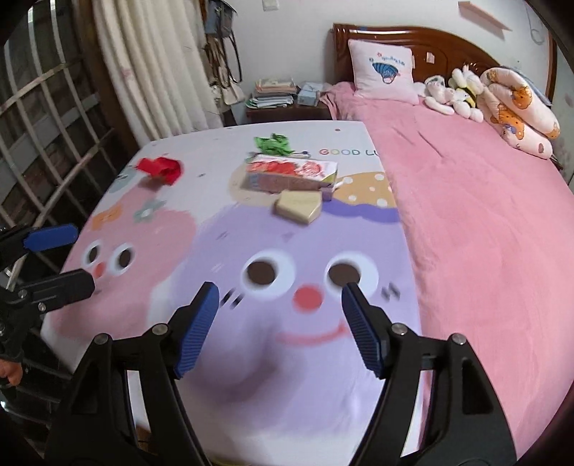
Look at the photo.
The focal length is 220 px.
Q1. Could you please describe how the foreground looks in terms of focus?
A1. Soft and slightly blurry

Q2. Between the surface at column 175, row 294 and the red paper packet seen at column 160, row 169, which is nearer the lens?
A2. surface at column 175, row 294

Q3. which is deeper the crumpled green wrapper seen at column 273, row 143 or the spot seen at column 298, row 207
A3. crumpled green wrapper

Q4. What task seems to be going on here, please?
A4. Possibly picking up or sorting small items

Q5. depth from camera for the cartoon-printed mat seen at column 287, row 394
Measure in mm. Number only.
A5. 183

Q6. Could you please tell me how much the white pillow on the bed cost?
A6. I'm sorry, but the pillow's price can't be told from this photo.

